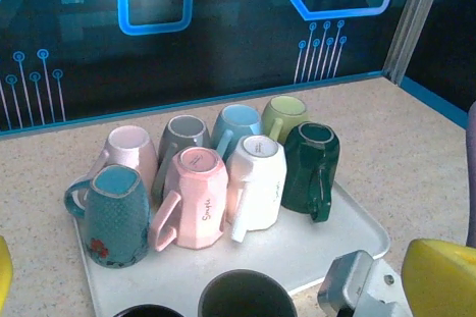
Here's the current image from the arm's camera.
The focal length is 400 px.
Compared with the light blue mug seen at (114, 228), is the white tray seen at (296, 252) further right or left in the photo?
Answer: right
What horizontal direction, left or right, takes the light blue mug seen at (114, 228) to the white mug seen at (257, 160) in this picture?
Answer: right
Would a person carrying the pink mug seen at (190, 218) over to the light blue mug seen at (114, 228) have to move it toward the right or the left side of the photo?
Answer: left
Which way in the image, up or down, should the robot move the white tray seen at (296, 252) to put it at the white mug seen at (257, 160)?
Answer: up
